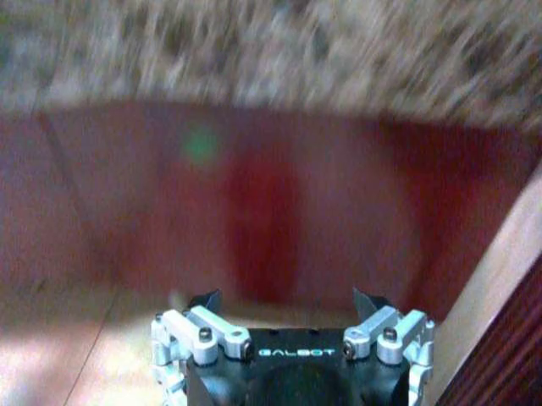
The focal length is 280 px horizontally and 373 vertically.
Could you estimate how far the spot at (x=456, y=216) is from the camera? Reply in plain English.
=> The spot at (x=456, y=216) sits about 18.2 inches away.
am i right that the spot at (x=526, y=131) is further from camera than the spot at (x=433, y=197)
True or false?
=> false
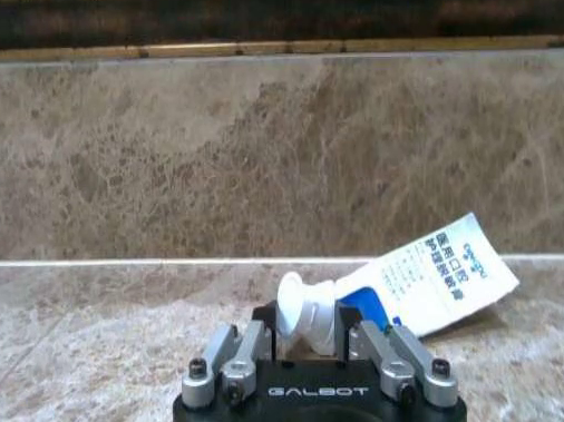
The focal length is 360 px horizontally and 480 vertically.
Could you estimate how far the spot at (x=90, y=277) is from the camera? Reply in plain English.
=> The spot at (x=90, y=277) sits about 11.3 inches away.
am i right that the spot at (x=129, y=89) is further from camera than the spot at (x=52, y=380)
True or false?
=> true
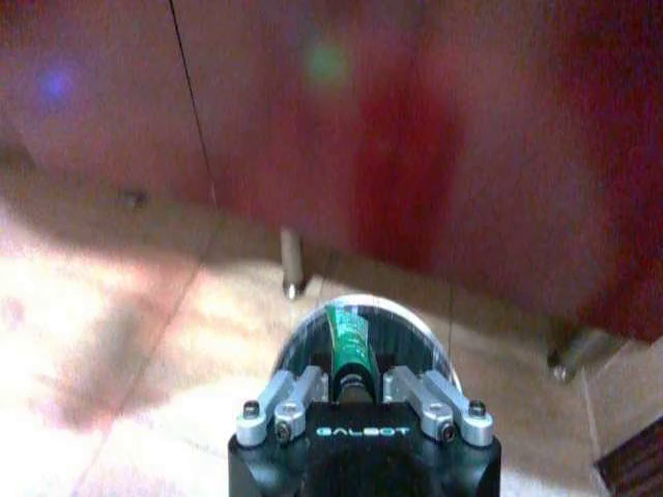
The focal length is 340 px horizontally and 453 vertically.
Could you estimate how far the spot at (x=554, y=468) is from the camera? Reply in plain English.
=> The spot at (x=554, y=468) sits about 25.2 inches away.
am i right that the spot at (x=597, y=276) is further from camera than the spot at (x=552, y=469)
True or false?
=> false
